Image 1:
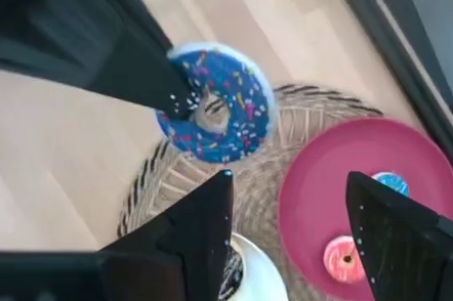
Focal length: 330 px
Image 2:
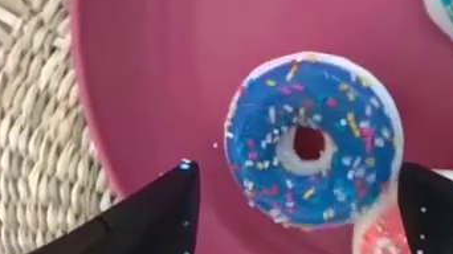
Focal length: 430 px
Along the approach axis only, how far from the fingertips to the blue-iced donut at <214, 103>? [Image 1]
3.1 cm or so.
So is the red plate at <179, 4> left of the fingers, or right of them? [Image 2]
Left for the red plate at <179, 4>.
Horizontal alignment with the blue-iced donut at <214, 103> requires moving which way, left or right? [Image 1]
I'm going with left.
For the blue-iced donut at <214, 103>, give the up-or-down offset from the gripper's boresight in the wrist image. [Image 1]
Nudge it 2.3 cm up.
